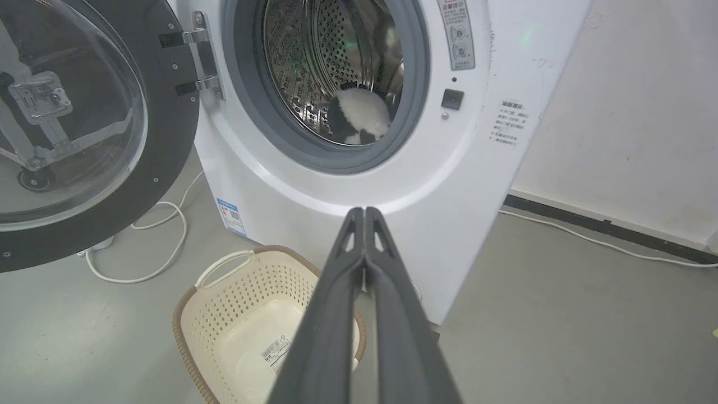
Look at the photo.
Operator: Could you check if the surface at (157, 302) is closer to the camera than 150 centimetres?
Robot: yes
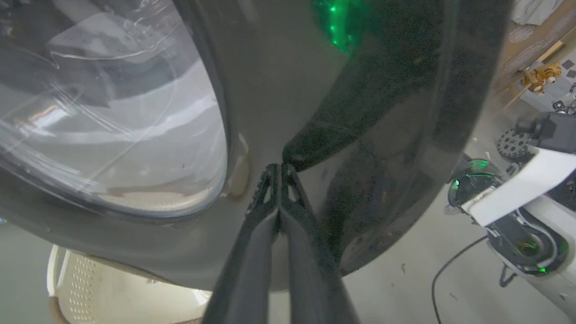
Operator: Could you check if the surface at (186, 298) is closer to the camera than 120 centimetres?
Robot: yes
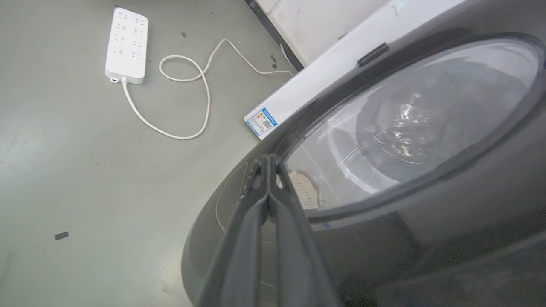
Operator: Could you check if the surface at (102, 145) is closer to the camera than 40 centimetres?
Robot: no
